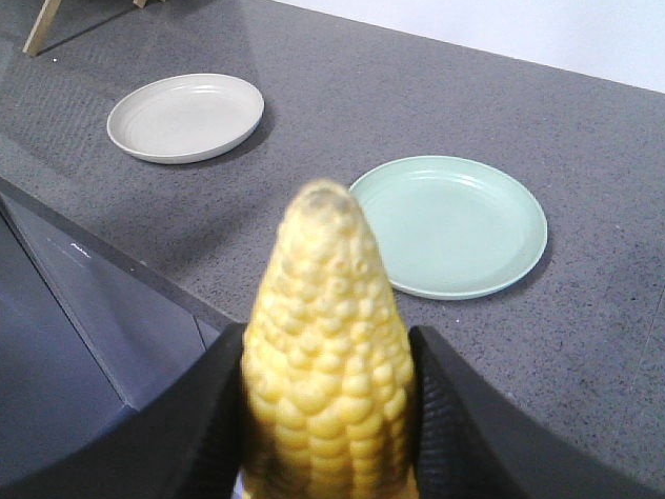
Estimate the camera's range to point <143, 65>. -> 83.1 cm
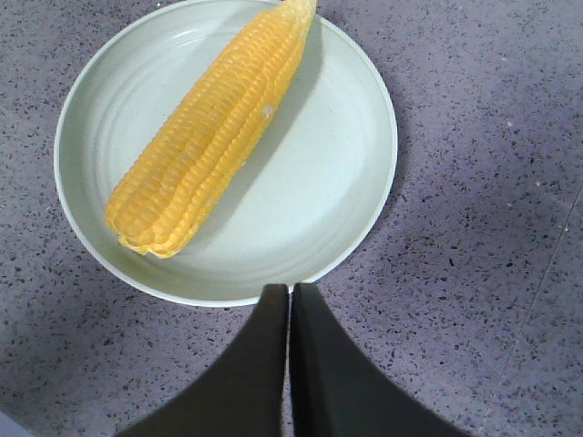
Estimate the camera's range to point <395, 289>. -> 25.9 cm
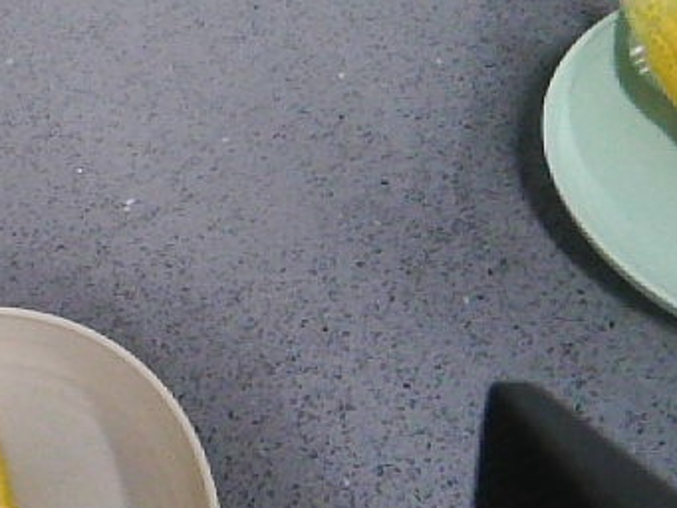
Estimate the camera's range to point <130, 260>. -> 40.3 cm
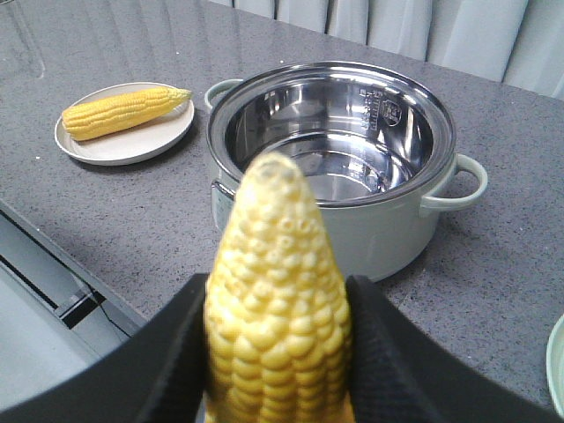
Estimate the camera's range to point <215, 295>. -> 9.6 cm
